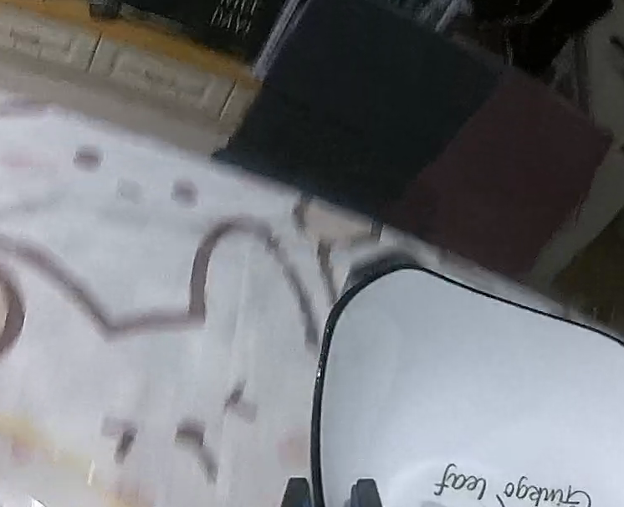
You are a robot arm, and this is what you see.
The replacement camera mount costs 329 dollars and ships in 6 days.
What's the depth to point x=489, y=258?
Approx. 2278 millimetres.
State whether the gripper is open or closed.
Open
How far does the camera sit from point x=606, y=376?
Approx. 199 millimetres.
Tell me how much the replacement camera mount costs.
The replacement camera mount costs 329 dollars.
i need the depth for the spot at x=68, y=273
Approx. 394 millimetres.
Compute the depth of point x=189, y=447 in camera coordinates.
Approx. 345 millimetres.
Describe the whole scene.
A white dish with a thin black rim and upside-down lettering sits on a pale cloth printed with brown line drawings. Two dark gripper tips show at the bottom edge, on either side of the dish's rim. Behind the cloth are a dark panel-like object with a reddish-brown section and a pale piece of furniture with drawer-like fronts.
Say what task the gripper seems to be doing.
It seems to be lining up to grasp the edge of a dish.
